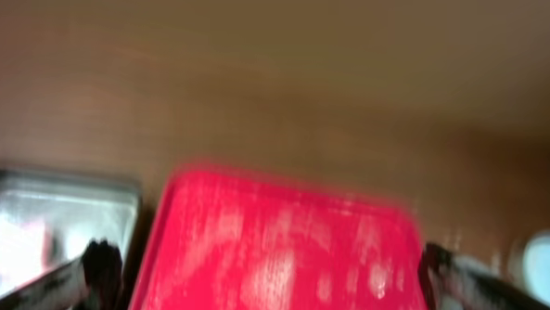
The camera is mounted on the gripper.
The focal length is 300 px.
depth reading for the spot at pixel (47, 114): 44 cm
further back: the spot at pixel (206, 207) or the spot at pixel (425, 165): The spot at pixel (425, 165)
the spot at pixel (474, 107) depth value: 71 cm
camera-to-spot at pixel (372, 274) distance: 45 cm
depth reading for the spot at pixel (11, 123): 42 cm
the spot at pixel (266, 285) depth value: 40 cm
